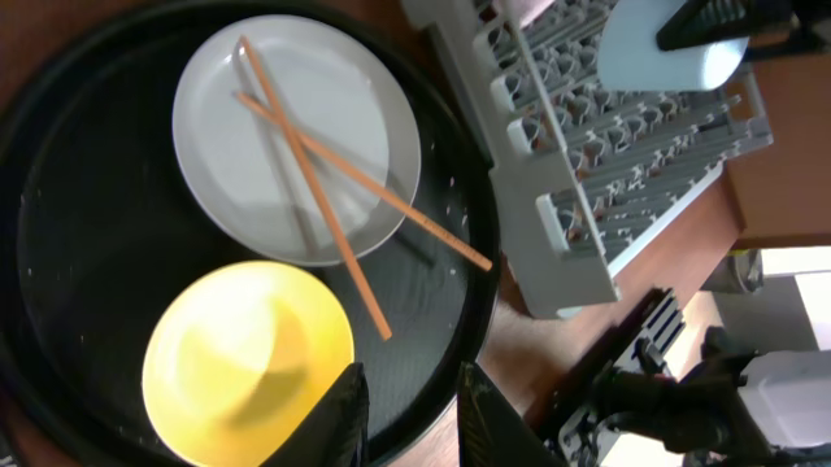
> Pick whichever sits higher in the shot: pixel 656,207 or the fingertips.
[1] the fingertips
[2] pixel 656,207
2
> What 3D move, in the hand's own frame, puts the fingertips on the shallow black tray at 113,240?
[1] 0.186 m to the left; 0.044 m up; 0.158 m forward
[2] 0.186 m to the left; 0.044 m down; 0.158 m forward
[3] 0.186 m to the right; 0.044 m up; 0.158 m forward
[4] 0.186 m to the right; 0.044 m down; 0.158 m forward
2
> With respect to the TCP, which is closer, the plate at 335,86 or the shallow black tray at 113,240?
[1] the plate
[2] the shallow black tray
2
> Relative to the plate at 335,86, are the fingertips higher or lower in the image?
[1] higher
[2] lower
2
